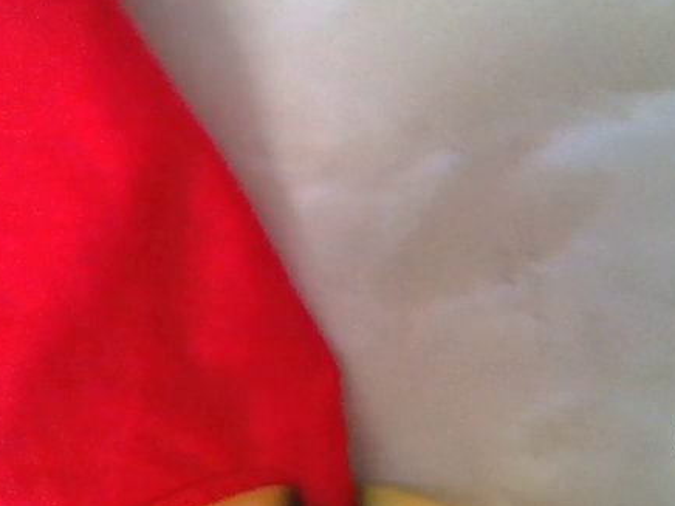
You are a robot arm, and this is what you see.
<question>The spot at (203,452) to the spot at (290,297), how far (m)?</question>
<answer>They're about 0.030 m apart.</answer>
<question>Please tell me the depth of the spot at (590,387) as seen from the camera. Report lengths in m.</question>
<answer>Approximately 0.079 m.</answer>
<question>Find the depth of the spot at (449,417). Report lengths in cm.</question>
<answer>8.4 cm.</answer>
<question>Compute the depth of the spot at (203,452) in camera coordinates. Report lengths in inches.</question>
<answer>It's roughly 3.7 in from the lens.</answer>
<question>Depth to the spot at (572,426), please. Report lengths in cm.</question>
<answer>The spot at (572,426) sits about 8.1 cm away.</answer>
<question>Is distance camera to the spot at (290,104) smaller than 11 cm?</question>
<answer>Yes</answer>
